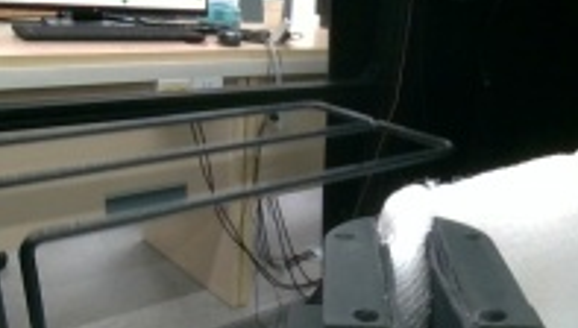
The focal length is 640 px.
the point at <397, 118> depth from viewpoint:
4.9ft.
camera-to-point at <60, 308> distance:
5.8ft.
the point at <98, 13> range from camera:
5.6ft.
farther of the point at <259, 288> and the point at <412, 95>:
The point at <259, 288>.
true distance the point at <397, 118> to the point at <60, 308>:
3.5ft.
